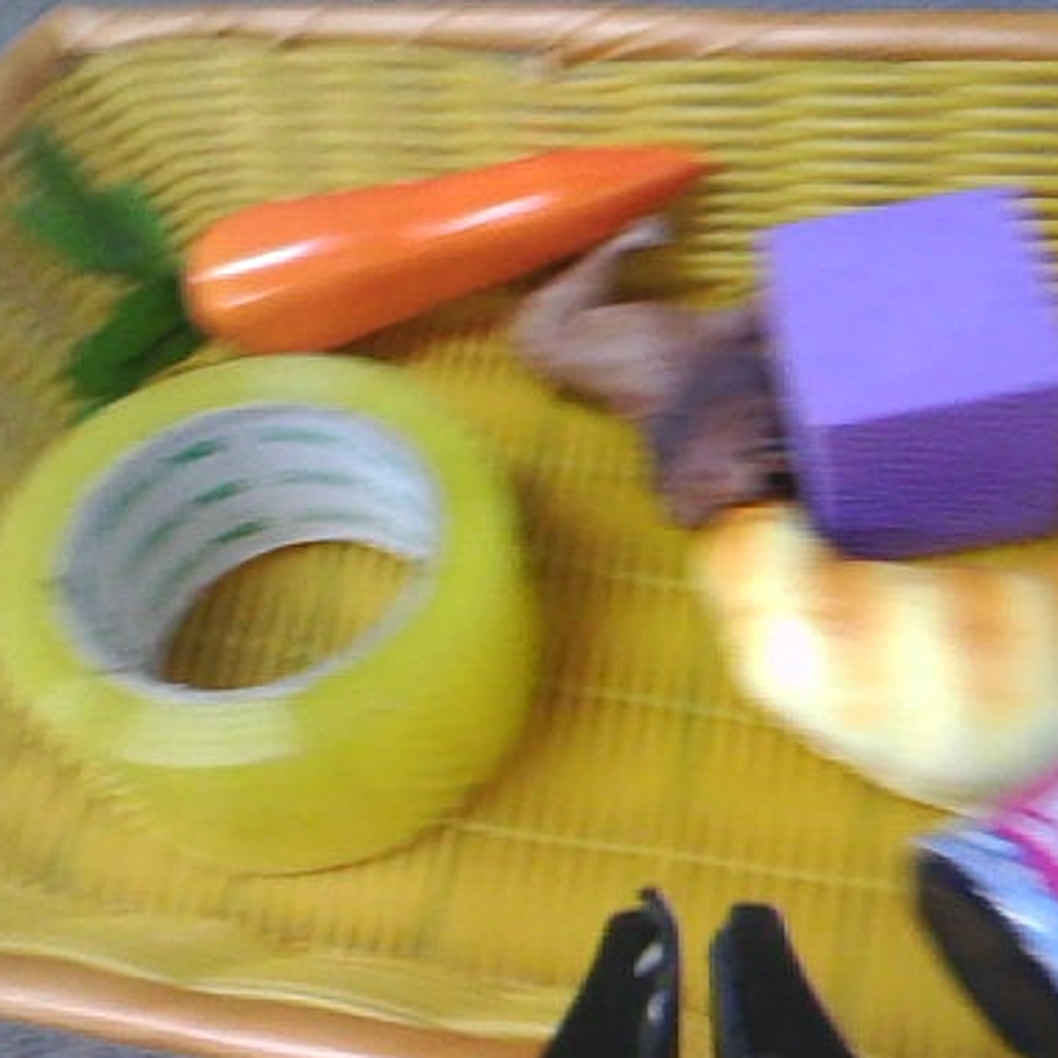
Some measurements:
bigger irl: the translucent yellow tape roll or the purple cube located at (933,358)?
the translucent yellow tape roll
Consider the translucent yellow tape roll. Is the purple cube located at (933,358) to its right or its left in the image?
right
